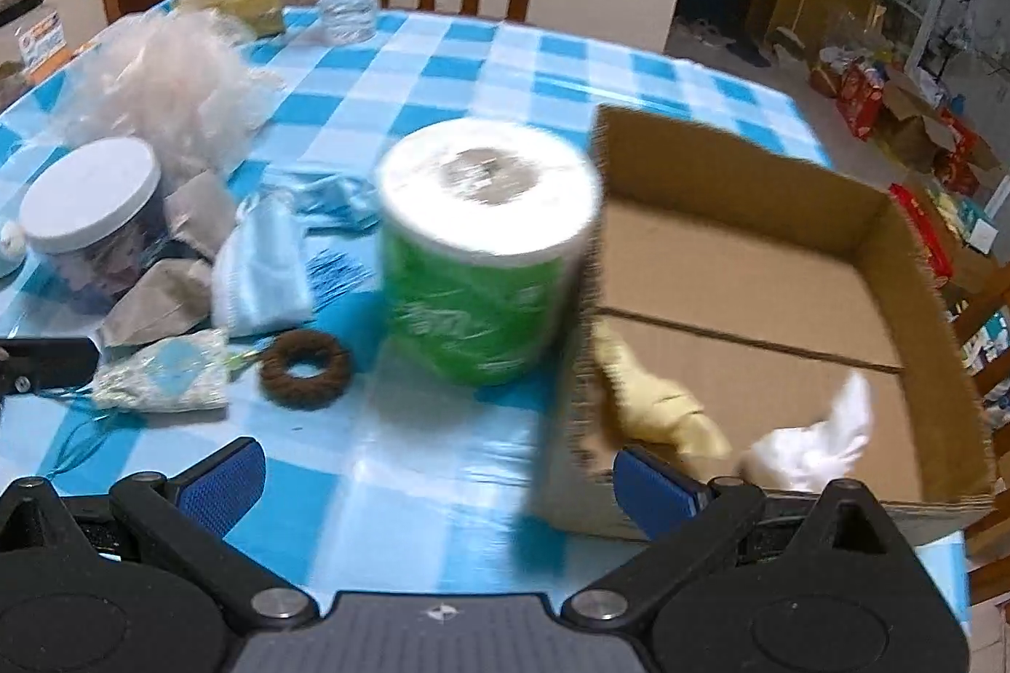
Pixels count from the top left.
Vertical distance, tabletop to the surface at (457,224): 4 inches
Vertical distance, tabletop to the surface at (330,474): 0 inches
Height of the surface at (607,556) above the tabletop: 0 inches
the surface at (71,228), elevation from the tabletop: 3 inches
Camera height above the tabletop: 9 inches
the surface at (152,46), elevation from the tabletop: 4 inches
